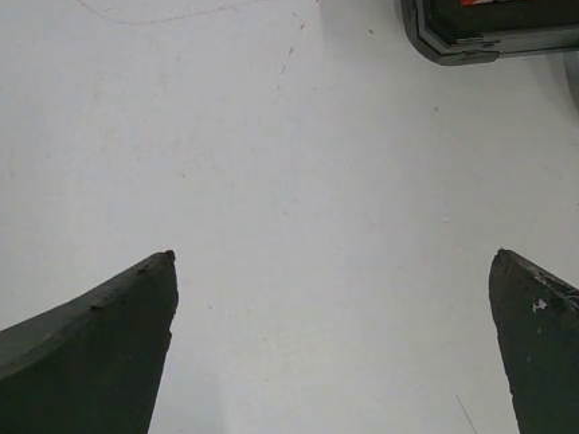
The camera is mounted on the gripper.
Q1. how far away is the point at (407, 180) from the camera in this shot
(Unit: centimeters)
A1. 32.0 centimeters.

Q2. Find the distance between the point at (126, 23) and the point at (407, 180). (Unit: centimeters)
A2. The distance is about 17.5 centimeters.

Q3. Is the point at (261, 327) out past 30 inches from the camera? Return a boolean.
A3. False

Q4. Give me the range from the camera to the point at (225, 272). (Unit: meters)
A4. I'd say 0.317 meters.

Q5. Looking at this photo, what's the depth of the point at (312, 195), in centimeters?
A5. Depth: 31.9 centimeters.

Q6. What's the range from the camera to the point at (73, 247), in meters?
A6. Roughly 0.314 meters.

